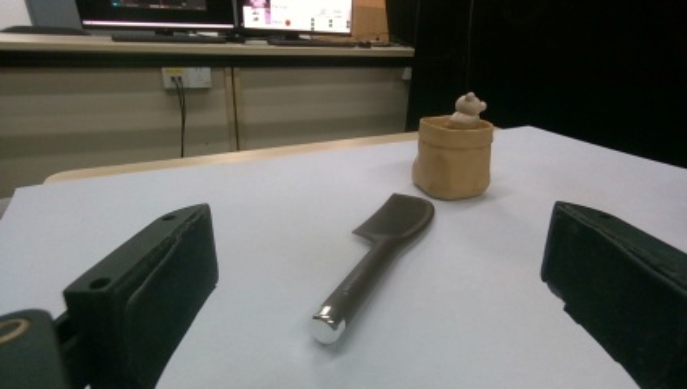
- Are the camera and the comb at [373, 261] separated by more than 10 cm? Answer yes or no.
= yes
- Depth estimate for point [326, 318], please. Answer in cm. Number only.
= 19.2
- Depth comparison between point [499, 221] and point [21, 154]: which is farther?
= point [21, 154]
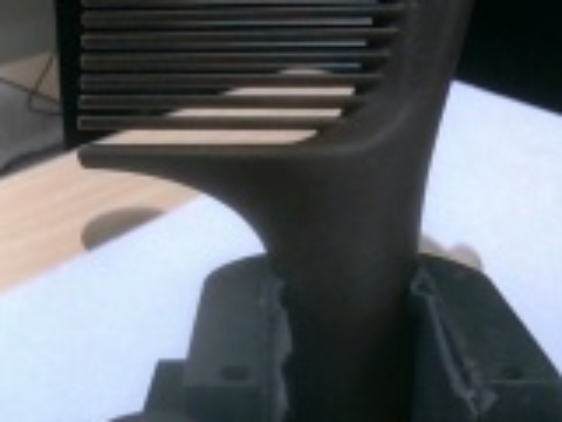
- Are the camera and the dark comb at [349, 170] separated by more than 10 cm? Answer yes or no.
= no
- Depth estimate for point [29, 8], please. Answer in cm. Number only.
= 154.9
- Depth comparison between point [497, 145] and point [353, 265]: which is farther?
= point [497, 145]
